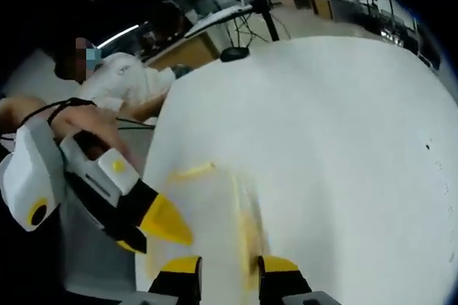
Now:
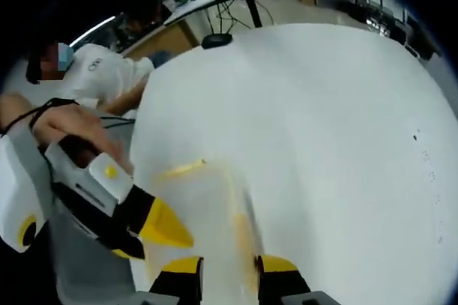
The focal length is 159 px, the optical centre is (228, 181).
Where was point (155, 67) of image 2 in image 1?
[177, 77]
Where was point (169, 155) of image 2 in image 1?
[183, 158]
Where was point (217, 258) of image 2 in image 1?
[216, 259]
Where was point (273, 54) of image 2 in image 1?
[286, 66]
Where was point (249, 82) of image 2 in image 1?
[261, 92]
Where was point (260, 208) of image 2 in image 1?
[263, 211]
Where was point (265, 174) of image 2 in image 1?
[271, 178]
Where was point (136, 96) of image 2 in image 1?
[157, 104]
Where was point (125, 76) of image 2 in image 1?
[149, 84]
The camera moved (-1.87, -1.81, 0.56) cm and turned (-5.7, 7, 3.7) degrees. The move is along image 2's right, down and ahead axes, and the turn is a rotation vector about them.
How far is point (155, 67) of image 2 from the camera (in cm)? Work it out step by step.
Same point in image 1: (177, 77)
Lens distortion: too large to triangulate
Estimated depth ≈ 61.5 cm
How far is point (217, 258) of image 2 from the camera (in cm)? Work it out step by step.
Same point in image 1: (216, 259)
Lens distortion: too large to triangulate
Estimated depth ≈ 19.7 cm
